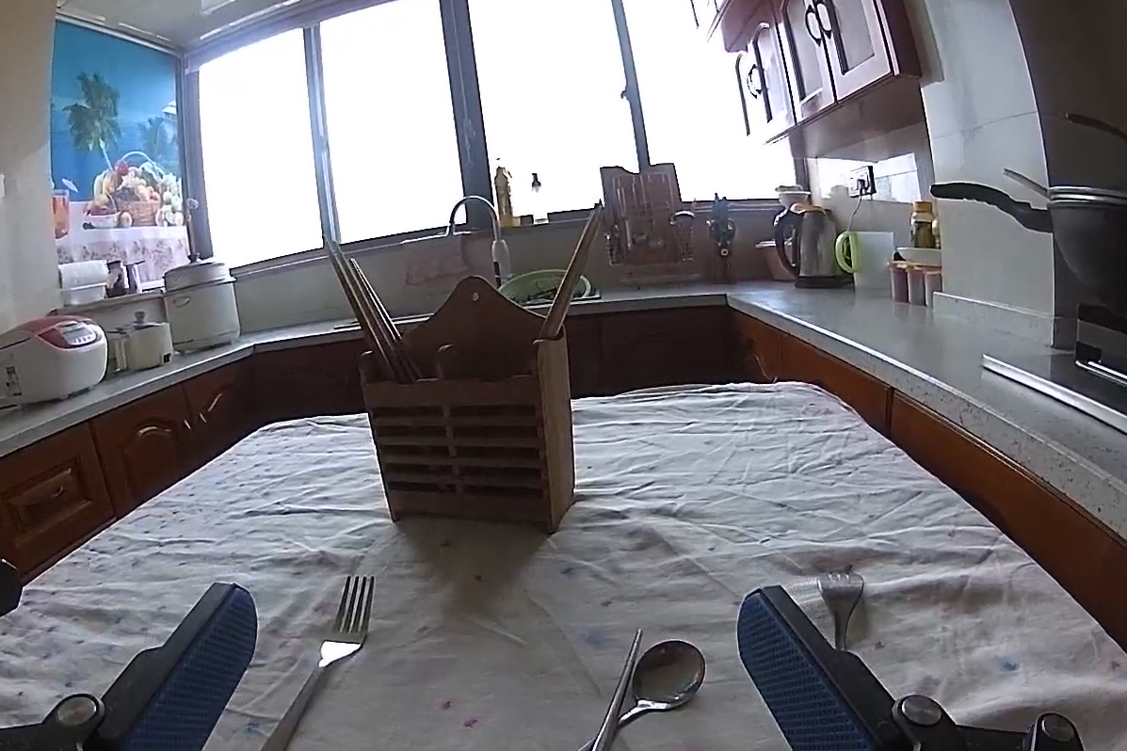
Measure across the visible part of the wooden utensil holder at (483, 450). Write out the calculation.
Real size ≈ 15.3 cm
Opposite edges: (376, 448), (571, 431)
Apparent size = √((571 - 376)² + (448 - 431)²) = 196 px
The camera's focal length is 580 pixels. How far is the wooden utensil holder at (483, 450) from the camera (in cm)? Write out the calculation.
Depth = focal length × real size / apparent size = 580 × 15.3 / 196 = 45.3 cm
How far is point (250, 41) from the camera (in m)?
2.103
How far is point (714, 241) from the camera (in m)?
1.736
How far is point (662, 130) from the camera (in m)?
2.007
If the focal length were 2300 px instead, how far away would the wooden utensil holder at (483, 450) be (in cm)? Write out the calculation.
Depth = focal length × real size / apparent size = 2300 × 15.3 / 196 = 179.5 cm
